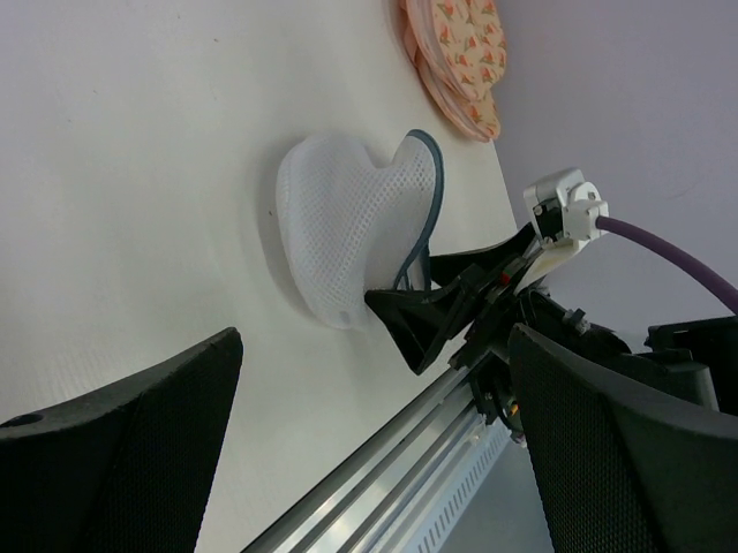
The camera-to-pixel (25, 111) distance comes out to 9.1 inches.
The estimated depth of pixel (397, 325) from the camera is 13.8 inches.
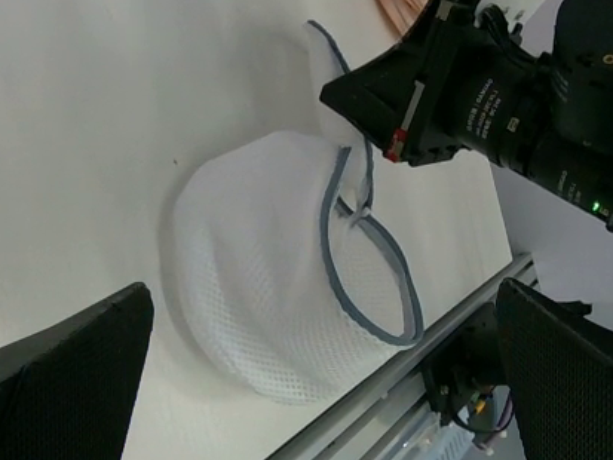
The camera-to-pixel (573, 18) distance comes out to 8.6 inches.
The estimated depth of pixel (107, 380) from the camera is 4.7 inches.
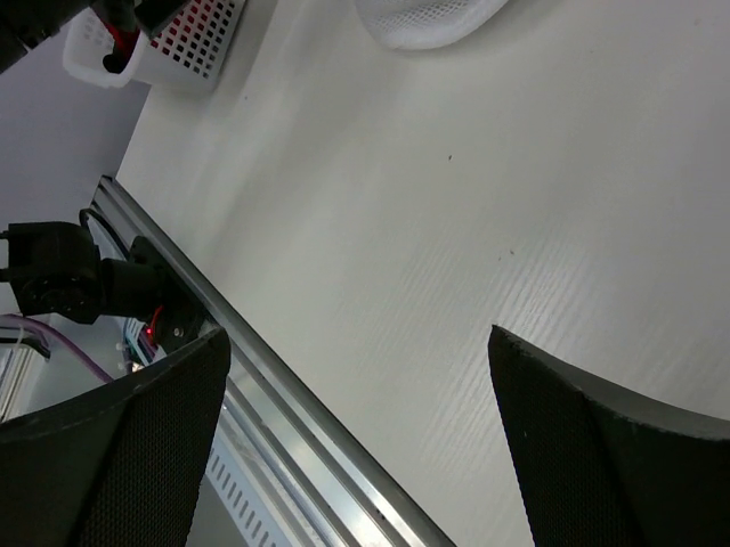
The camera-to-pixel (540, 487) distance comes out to 4.2 inches.
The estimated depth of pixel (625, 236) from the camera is 9.0 inches.
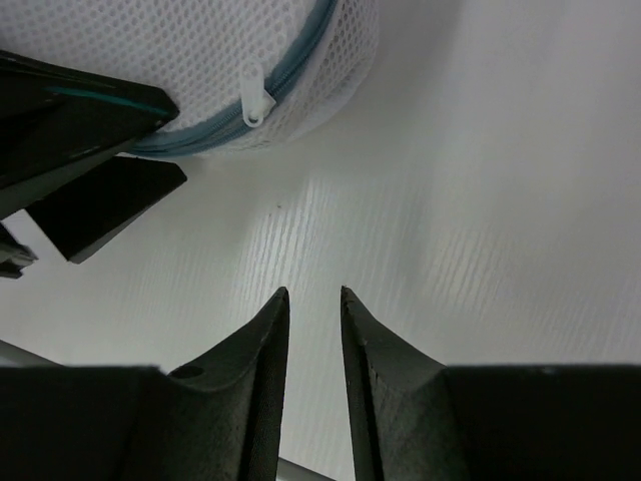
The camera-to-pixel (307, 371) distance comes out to 10.1 inches.
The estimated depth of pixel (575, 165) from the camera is 8.1 inches.
